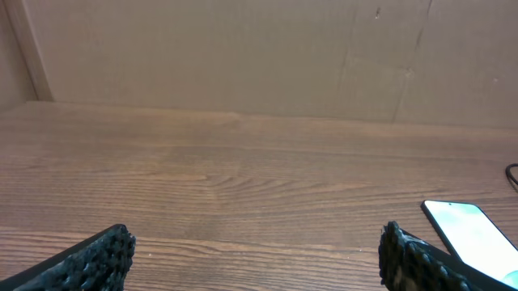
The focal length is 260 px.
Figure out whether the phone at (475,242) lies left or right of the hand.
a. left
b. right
b.
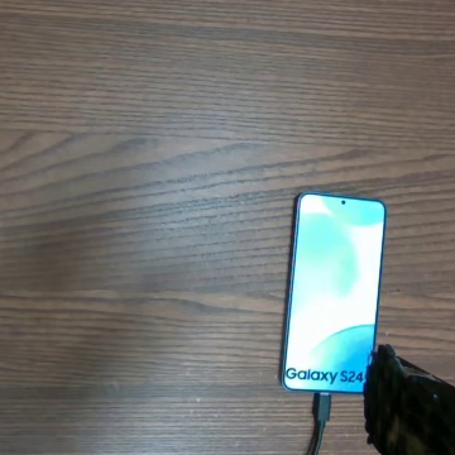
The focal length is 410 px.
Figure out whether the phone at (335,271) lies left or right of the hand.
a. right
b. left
a.
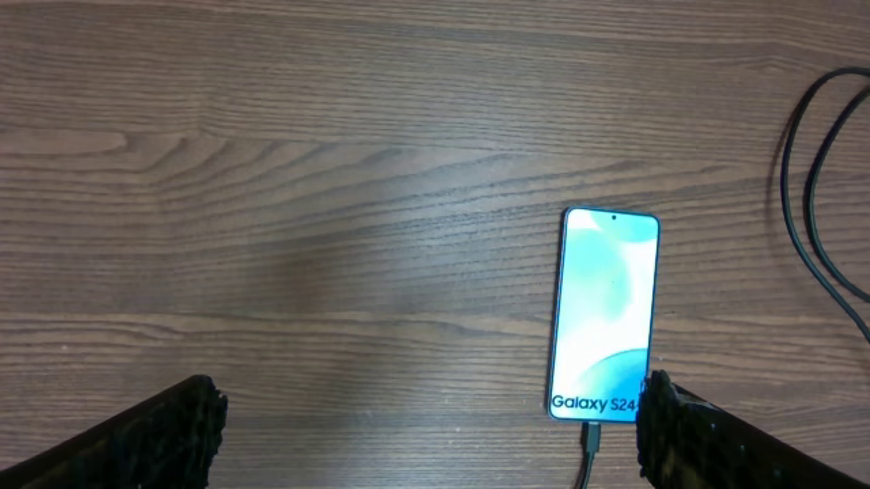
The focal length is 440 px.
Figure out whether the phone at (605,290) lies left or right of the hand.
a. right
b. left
a.
